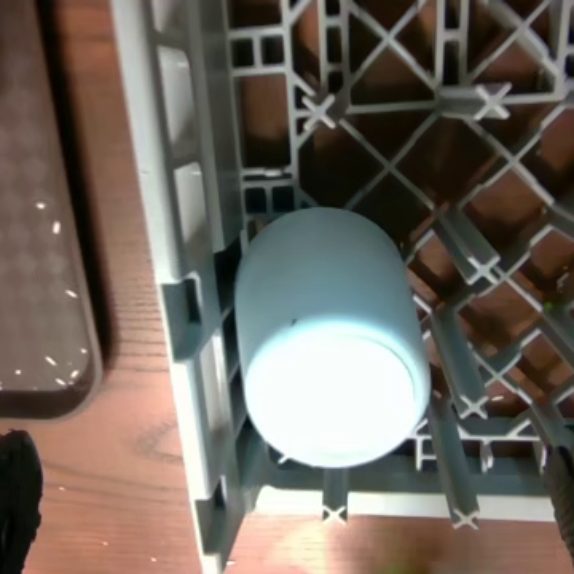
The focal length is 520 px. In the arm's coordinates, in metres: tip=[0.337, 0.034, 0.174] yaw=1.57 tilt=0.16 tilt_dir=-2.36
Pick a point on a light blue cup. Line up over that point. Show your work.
Light blue cup: pixel (327, 345)
Going straight down, the gripper lands at: (306, 343)
Offset right in the picture ≈ 0.006 m
Offset up in the picture ≈ 0.000 m
Picture right, in the arm's axes = (cos(yaw), sin(yaw)) = (cos(1.57), sin(1.57)) = (0.001, 1.000)
Picture up, in the arm's axes = (-sin(yaw), cos(yaw)) = (-1.000, 0.001)
Move = offset right · picture right + offset up · picture up = 0.006 · (0.001, 1.000) + 0.000 · (-1.000, 0.001) = (0.000, 0.006) m
Target = tip + move = (0.337, 0.034) + (0.000, 0.006) = (0.337, 0.040) m
Length of the move = √(0.000² + 0.006²) = 0.006 m
Lined up before the move (within 0.02 m)? 0.006 < 0.02, so yes
